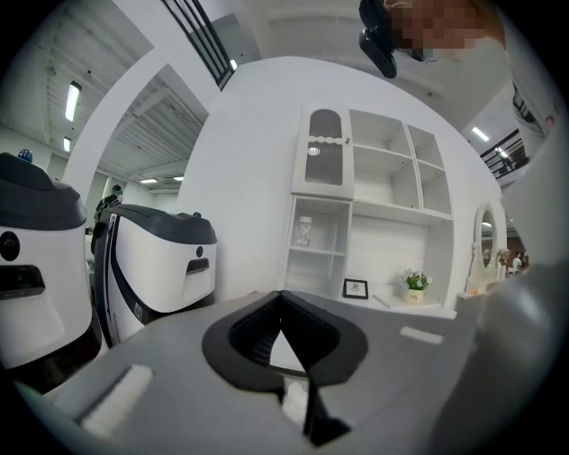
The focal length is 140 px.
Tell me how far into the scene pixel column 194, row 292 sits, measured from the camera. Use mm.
538 mm.
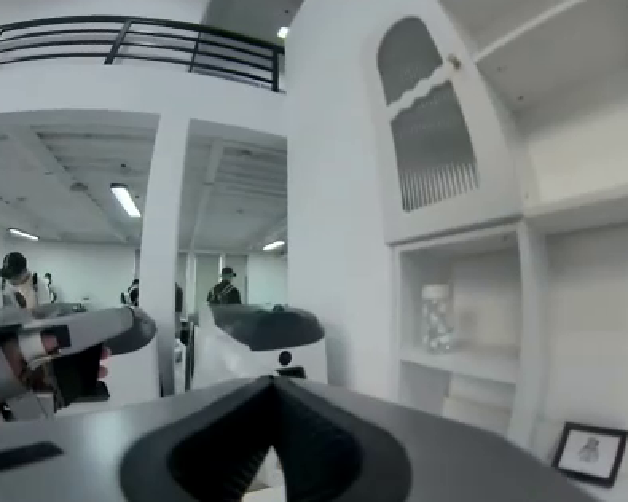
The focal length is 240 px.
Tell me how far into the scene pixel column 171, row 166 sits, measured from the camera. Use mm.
1358 mm.
